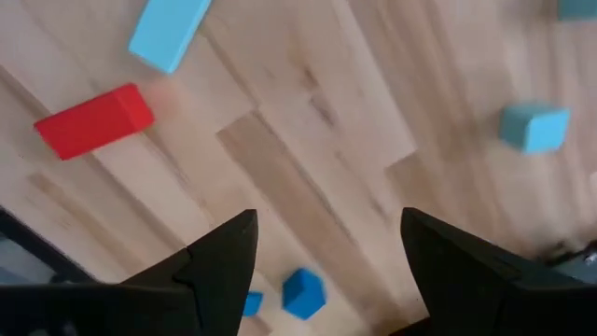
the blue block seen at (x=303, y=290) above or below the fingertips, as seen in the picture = below
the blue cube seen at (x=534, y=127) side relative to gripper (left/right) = right
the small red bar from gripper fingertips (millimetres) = 167
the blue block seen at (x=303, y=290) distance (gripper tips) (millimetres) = 197
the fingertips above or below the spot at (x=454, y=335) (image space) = above
